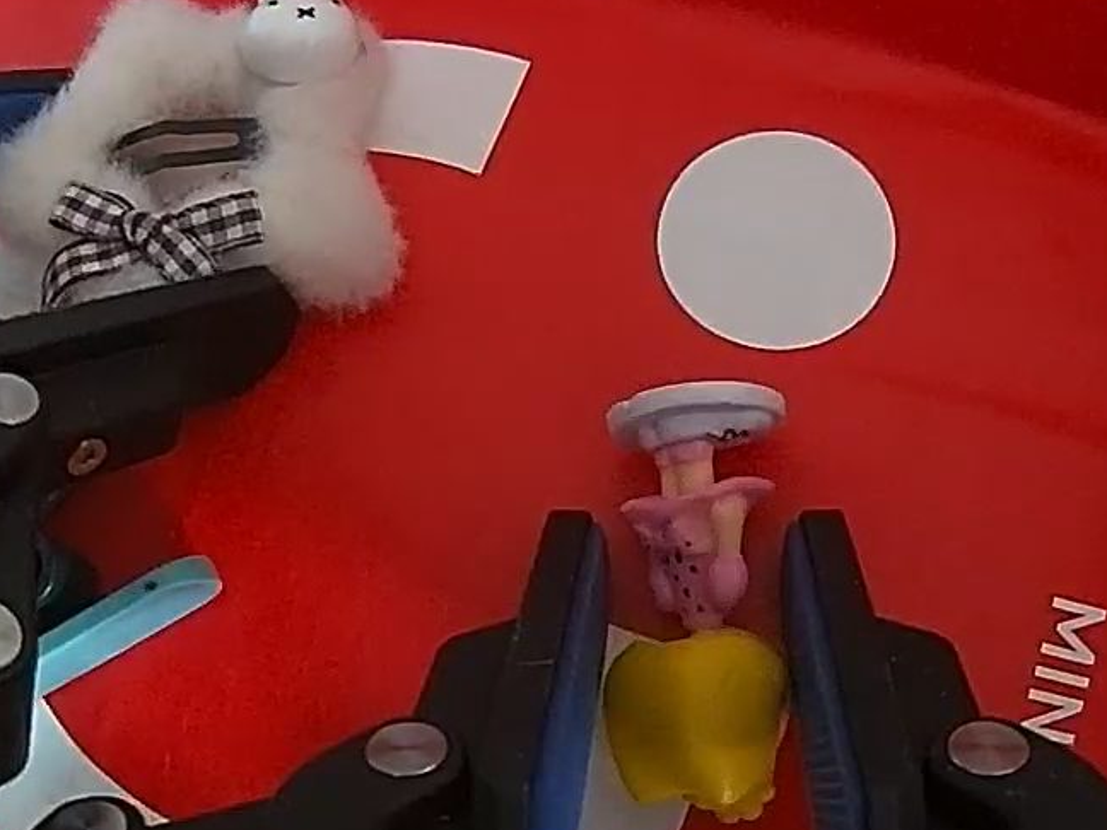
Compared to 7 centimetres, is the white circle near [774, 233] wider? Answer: no
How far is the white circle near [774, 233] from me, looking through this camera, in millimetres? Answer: 143 millimetres from the camera.
